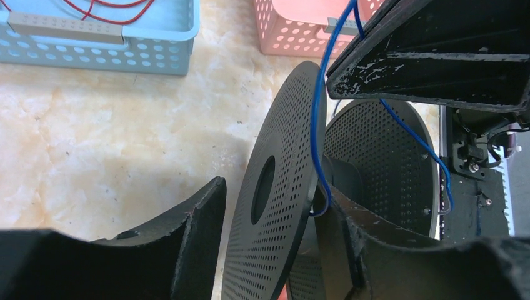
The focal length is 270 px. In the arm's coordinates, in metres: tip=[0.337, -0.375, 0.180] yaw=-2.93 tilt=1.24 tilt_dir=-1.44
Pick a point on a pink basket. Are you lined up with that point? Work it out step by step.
Pink basket: pixel (291, 20)
Where the gripper would land, going straight down: (235, 218)
Error right in the image ≈ 0.040 m
Error up in the image ≈ 0.201 m
Image right, in the arm's axes = (cos(yaw), sin(yaw)) = (cos(-2.93), sin(-2.93)) = (-0.978, -0.210)
Image up, in the arm's axes = (-sin(yaw), cos(yaw)) = (0.210, -0.978)
Move = error right * image right + error up * image up = 0.040 * (-0.978, -0.210) + 0.201 * (0.210, -0.978) = (0.003, -0.205) m
Target = tip + move = (0.337, -0.375) + (0.003, -0.205) = (0.340, -0.580) m
Length of the move = sqrt(0.003^2 + (-0.205)^2) = 0.205 m
Lined up (within 0.02 m)? 0.205 >= 0.02, so no
